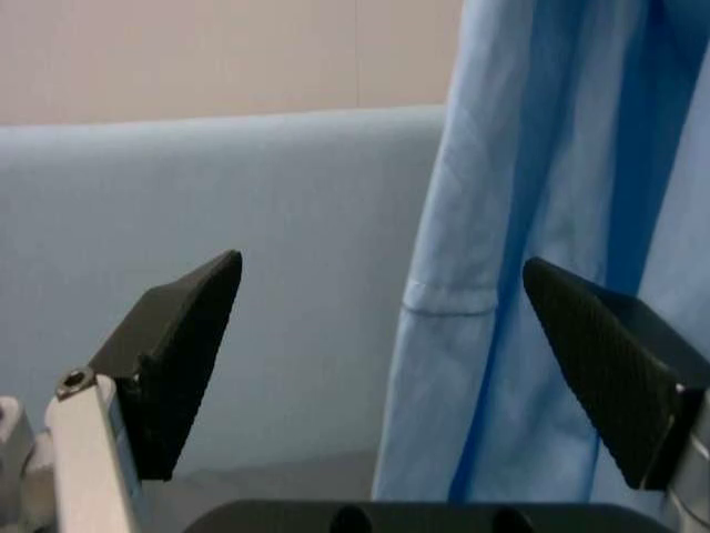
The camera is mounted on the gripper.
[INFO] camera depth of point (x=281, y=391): 0.52 metres
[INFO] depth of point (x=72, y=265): 0.47 metres
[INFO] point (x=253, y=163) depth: 0.49 metres
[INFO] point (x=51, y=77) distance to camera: 0.53 metres
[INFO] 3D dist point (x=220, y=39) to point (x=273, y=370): 0.39 metres
